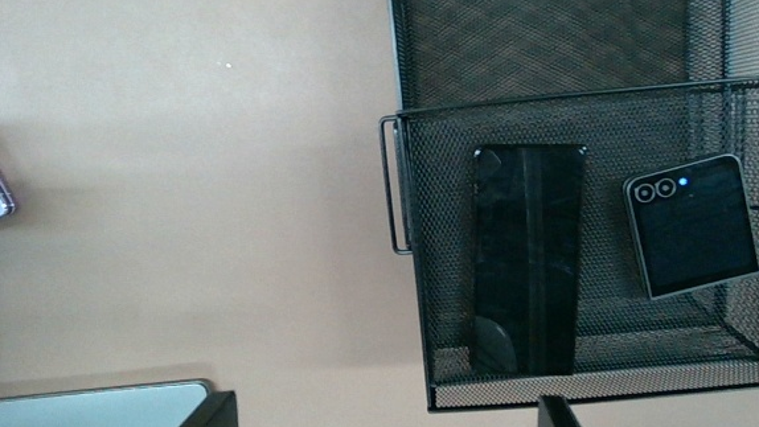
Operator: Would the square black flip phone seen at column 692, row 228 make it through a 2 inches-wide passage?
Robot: no
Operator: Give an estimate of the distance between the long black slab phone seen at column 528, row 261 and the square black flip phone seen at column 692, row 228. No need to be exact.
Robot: approximately 4 inches
